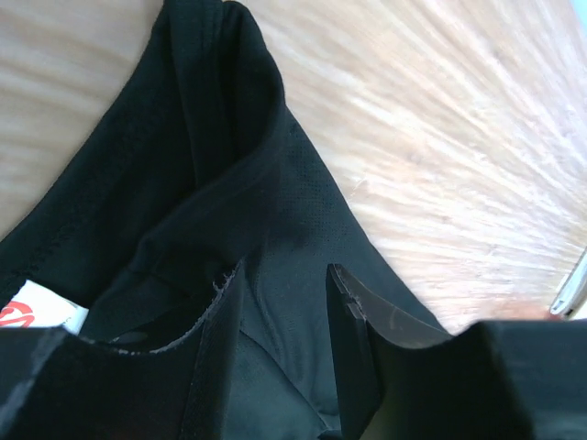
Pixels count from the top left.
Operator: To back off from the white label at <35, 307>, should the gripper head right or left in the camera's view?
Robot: right
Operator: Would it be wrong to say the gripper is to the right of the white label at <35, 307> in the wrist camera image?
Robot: no
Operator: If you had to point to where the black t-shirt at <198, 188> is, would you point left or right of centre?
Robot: left
